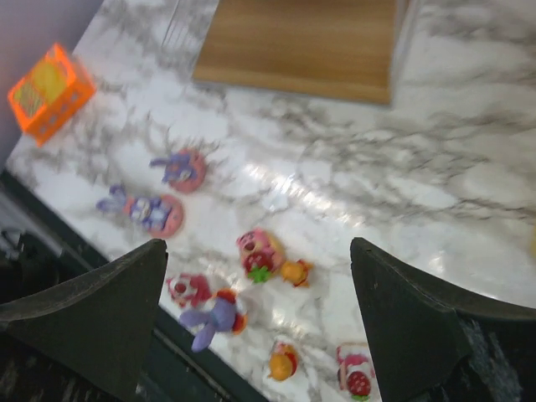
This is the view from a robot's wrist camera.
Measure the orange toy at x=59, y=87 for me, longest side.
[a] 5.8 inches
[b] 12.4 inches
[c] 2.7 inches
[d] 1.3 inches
[a] 5.8 inches
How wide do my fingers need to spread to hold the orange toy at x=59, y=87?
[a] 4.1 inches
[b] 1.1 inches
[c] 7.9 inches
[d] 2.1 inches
[a] 4.1 inches
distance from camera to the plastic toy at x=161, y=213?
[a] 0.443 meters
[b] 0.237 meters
[a] 0.443 meters
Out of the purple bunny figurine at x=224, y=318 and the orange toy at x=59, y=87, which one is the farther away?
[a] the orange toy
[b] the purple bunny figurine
[a] the orange toy
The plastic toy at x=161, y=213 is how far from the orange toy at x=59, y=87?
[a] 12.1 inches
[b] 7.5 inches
[a] 12.1 inches
